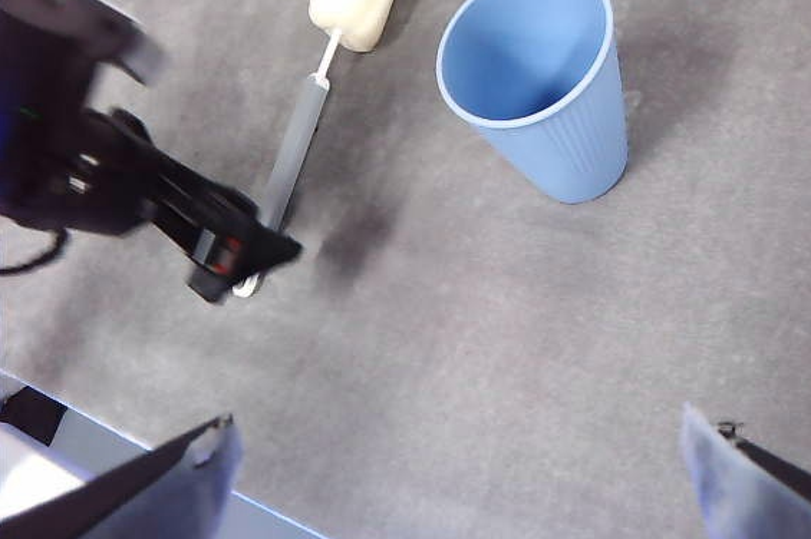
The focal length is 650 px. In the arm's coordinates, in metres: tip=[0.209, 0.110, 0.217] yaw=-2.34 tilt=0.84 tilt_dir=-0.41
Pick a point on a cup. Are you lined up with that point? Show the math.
Cup: pixel (534, 86)
Where the gripper would land if lowered vertically: (625, 520)
Gap right in the image ≈ -0.021 m
Gap up in the image ≈ 0.226 m
Image right, in the arm's axes = (cos(yaw), sin(yaw)) = (cos(-2.34), sin(-2.34)) = (-0.696, -0.718)
Image up, in the arm's axes = (-sin(yaw), cos(yaw)) = (0.718, -0.696)
Move = gap right * image right + gap up * image up = -0.021 * (-0.696, -0.718) + 0.226 * (0.718, -0.696) = (0.177, -0.142) m
Target = tip + move = (0.209, 0.110) + (0.177, -0.142) = (0.386, -0.032) m
Length of the move = sqrt(0.177^2 + (-0.142)^2) = 0.227 m
Lined up (within 0.02 m)? 0.227 >= 0.02, so no
